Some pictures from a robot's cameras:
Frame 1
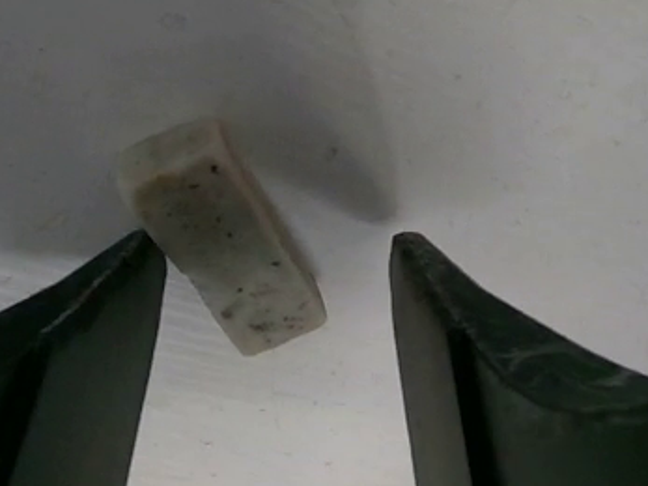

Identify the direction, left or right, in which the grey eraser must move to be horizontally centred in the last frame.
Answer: Right.
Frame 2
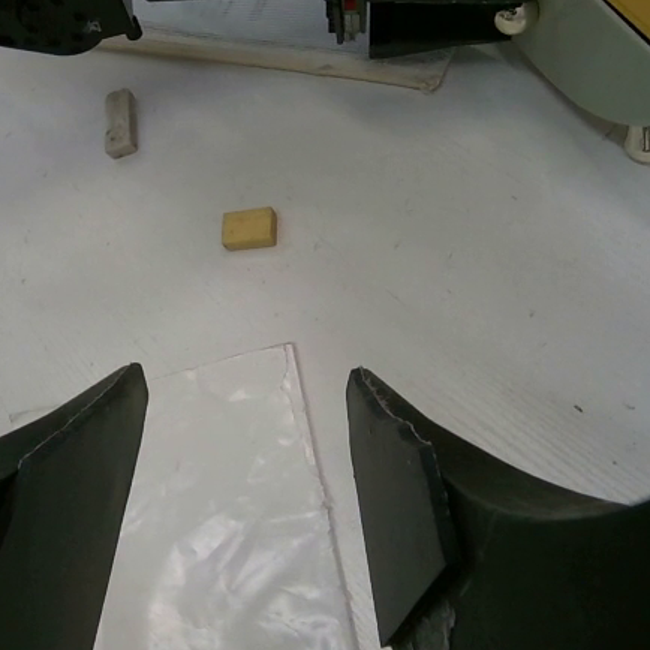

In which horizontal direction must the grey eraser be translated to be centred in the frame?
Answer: Right.
